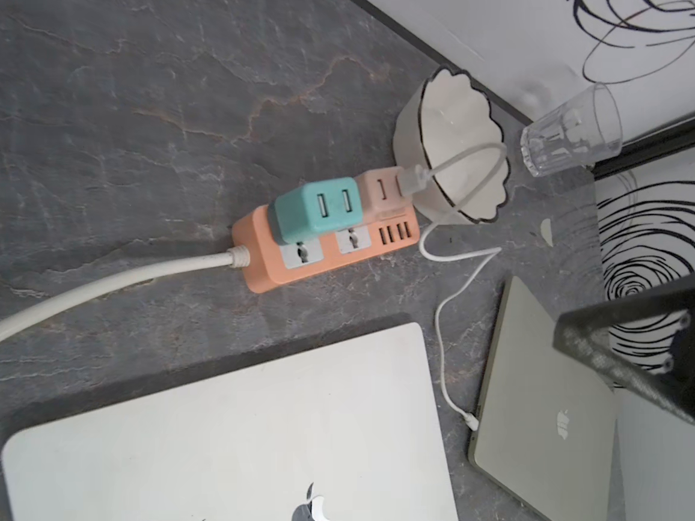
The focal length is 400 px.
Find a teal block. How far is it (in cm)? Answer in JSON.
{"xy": [320, 209], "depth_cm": 22.7}
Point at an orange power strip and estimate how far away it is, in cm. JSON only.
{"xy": [279, 264], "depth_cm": 26.0}
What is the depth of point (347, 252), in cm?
29.5
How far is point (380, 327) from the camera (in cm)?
34.8
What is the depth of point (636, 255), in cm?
66.7
